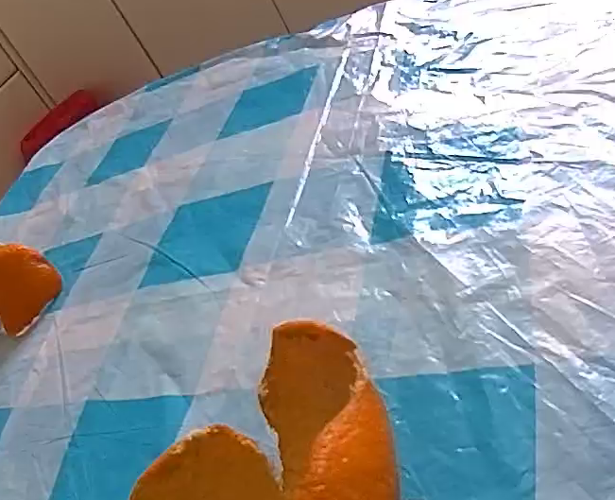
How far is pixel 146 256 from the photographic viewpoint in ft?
0.88

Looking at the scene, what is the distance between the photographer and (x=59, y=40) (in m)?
1.38

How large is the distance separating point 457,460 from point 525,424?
0.02 metres

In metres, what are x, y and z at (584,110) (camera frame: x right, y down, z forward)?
(0.107, -0.060, 0.209)

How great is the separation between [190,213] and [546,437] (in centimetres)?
20.1

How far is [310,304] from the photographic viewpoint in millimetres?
193

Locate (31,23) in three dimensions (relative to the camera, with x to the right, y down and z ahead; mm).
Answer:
(-730, -640, 1351)

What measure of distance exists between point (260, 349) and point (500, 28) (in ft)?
0.72

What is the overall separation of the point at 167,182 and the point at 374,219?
0.15m

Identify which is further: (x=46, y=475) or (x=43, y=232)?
(x=43, y=232)

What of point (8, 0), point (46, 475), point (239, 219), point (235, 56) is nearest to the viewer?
point (46, 475)

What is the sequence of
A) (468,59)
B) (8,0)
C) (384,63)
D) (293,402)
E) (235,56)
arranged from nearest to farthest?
(293,402) < (468,59) < (384,63) < (235,56) < (8,0)

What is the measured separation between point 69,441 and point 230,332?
0.08m

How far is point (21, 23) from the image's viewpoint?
4.440 ft

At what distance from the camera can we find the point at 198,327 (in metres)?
0.21

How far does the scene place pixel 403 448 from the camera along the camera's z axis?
0.453 ft

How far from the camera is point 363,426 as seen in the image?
0.351ft

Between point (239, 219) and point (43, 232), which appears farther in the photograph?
point (43, 232)

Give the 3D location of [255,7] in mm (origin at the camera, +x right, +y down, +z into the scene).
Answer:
(-124, -561, 1247)

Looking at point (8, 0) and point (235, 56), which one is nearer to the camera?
point (235, 56)

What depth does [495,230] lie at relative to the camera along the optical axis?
0.18 meters

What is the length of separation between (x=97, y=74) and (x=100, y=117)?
112.0cm

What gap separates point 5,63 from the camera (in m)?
1.42
